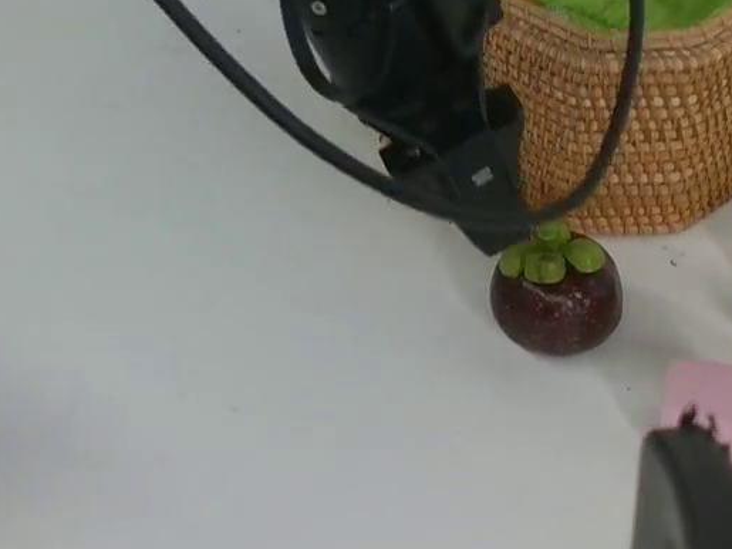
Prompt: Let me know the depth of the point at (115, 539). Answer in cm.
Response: approximately 59.4cm

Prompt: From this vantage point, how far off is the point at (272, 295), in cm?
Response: approximately 71.1cm

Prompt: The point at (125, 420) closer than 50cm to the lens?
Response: no

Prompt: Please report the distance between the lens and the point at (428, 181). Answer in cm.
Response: approximately 49.9cm

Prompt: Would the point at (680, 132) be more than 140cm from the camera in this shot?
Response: no

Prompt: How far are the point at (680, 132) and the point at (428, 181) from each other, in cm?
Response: approximately 21.9cm

